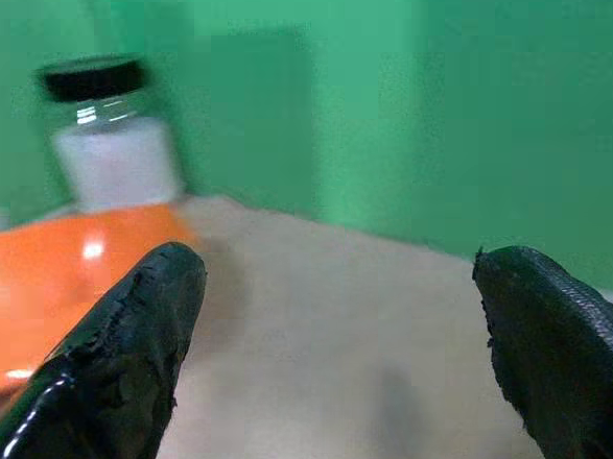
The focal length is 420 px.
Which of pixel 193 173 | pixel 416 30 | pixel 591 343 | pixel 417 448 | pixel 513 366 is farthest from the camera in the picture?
pixel 193 173

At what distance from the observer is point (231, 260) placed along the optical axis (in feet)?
1.226

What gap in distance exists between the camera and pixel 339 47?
0.319 metres

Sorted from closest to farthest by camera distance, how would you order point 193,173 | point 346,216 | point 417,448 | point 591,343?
1. point 591,343
2. point 417,448
3. point 346,216
4. point 193,173

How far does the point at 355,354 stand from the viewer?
26.2 centimetres

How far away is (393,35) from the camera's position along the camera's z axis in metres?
0.292

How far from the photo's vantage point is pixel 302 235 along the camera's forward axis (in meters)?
0.396

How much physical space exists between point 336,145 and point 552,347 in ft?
1.006

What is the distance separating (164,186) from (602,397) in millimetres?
443

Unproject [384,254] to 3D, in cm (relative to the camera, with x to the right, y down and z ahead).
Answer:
(6.5, 2.0, 35.3)

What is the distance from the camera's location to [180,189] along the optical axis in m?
0.471

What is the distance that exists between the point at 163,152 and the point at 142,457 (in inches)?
16.14

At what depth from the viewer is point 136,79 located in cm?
40.5

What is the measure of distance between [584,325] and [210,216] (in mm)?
411

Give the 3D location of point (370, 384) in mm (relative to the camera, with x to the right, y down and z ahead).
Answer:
(36, 88, 240)

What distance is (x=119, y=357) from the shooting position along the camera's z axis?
64mm

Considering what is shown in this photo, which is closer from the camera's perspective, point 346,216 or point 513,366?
point 513,366

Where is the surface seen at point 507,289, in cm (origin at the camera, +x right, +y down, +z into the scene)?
(3.9, 1.2, 8.3)

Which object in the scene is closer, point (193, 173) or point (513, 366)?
point (513, 366)

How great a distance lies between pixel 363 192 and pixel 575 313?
305mm

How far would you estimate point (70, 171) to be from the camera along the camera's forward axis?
0.439 meters

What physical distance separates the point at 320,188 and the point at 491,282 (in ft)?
1.015
